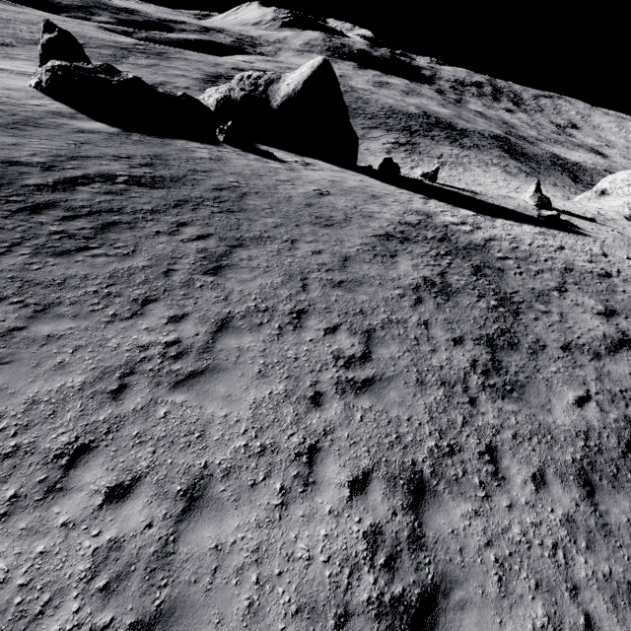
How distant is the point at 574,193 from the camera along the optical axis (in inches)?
1994

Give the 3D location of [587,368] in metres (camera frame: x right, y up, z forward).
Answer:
(8.74, -1.70, 10.15)

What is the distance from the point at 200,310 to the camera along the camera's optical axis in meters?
8.55

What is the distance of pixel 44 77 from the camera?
1853cm

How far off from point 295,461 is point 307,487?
1.66 ft

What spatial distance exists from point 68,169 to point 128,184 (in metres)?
2.34

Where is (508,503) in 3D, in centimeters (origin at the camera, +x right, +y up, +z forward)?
(386, -376, 632)

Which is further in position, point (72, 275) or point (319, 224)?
point (319, 224)

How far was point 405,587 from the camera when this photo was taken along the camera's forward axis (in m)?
4.97

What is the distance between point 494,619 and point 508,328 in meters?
8.31

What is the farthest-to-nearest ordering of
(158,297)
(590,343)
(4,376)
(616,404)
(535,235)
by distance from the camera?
(535,235) → (590,343) → (616,404) → (158,297) → (4,376)

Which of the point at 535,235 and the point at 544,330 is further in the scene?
the point at 535,235

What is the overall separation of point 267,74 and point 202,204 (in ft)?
66.8

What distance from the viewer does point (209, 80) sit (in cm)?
5297

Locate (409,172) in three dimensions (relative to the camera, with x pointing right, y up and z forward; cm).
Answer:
(1282, 1954, 4297)

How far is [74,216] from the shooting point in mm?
10352

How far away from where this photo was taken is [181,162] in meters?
15.4

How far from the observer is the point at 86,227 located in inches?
397

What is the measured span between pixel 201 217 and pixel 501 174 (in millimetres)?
55073

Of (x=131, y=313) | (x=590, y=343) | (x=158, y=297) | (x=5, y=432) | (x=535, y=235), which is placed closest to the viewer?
(x=5, y=432)

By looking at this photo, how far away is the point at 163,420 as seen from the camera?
616 centimetres

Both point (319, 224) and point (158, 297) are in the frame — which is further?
point (319, 224)

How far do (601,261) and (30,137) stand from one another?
28883mm
